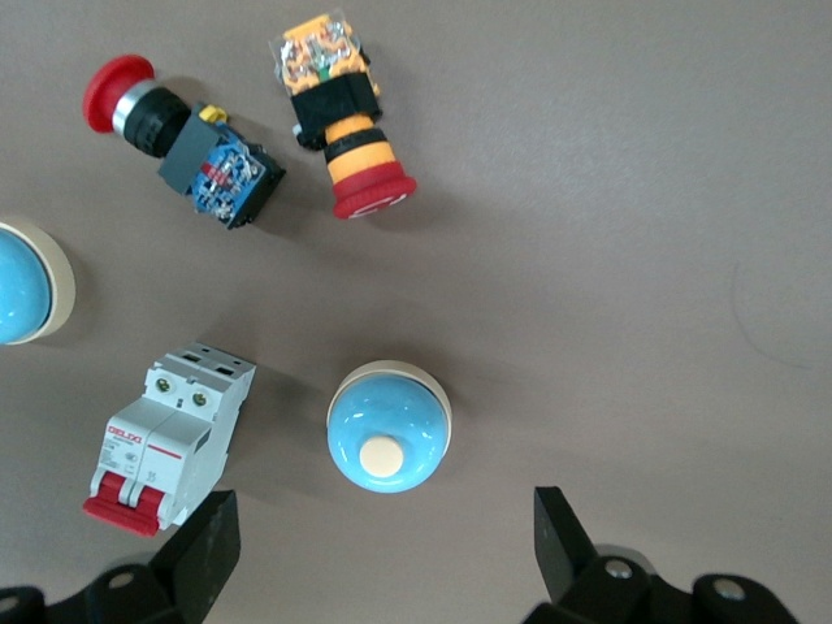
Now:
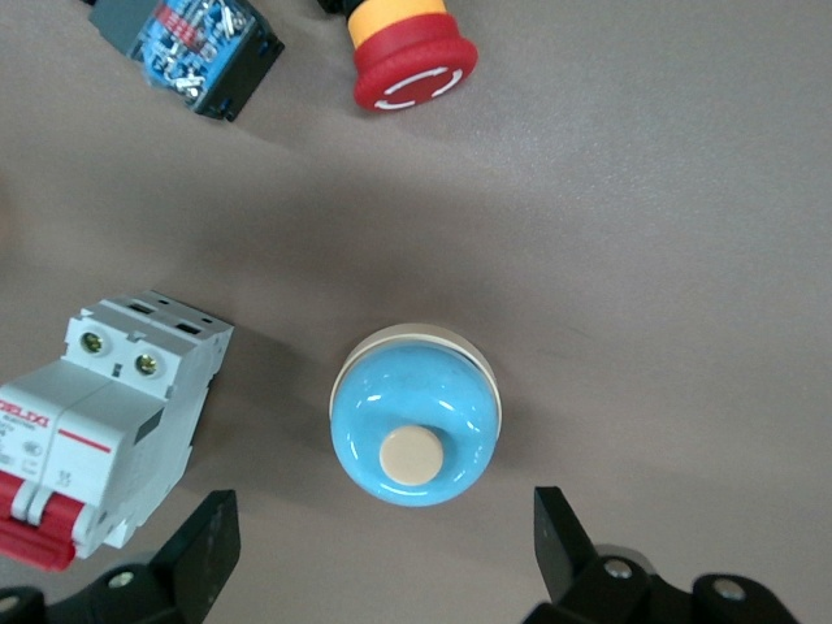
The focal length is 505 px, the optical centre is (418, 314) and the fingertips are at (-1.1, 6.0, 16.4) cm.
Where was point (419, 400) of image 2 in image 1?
[387, 417]
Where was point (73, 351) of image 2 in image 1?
[150, 391]
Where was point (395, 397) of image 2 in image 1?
[371, 415]
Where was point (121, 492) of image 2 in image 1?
[185, 486]
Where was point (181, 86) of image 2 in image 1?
[218, 212]
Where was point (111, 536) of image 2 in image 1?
[178, 516]
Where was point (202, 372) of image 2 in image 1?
[235, 401]
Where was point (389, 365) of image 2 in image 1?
[366, 393]
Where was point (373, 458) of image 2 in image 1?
[356, 459]
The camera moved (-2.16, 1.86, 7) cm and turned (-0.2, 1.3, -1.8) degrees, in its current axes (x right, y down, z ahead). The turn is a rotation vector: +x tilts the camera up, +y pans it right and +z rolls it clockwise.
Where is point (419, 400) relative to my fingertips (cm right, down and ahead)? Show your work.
Same point in image 1: (387, 417)
Lens distortion: small
Without the rotation = (387, 417) rotated by (0.2, -1.3, 1.8) degrees = (372, 414)
Parallax in x = 372 − 419 = -47 px
Pixels from centre = 372 − 418 = -46 px
Depth = (focal length × move right − pixels from centre × move ahead) / parallax = (505 × (-2.16) − (-46) × 7) / (-47) = (-1090.8 − (-322)) / (-47) = -768.8 / (-47) = 16.4 cm
Right of the camera = (x − centre x) × depth / focal length = (419 − 418) × 16.4 / 505 = 0.0 cm
Down from the camera = (y − centre y) × depth / focal length = (400 − 314) × 16.4 / 505 = 2.8 cm
Offset = (right, down, depth) − fingertips = (0.0, 2.8, 16.4) − (-1.1, 6.0, 16.4) = (1.1, -3.2, 0.0) cm
Between the fingers? no
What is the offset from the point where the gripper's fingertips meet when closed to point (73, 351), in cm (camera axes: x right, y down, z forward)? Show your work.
Same point in image 1: (150, 391)
Lens distortion: small
Without the rotation = (150, 391) rotated by (0.2, -1.3, 1.8) degrees = (133, 381)
Parallax in x = 133 − 73 = 60 px
Pixels from centre = 133 − 418 = -285 px
Depth = (focal length × move right − pixels from centre × move ahead) / parallax = (505 × (-2.16) − (-285) × 7) / 60 = (-1090.8 − (-1995)) / 60 = 904.2 / 60 = 15.1 cm
Right of the camera = (x − centre x) × depth / focal length = (73 − 418) × 15.1 / 505 = -10.3 cm
Down from the camera = (y − centre y) × depth / focal length = (351 − 314) × 15.1 / 505 = 1.1 cm
Offset = (right, down, depth) − fingertips = (-10.3, 1.1, 15.1) − (-1.1, 6.0, 16.4) = (-9.2, -4.9, -1.3) cm
Between the fingers? no
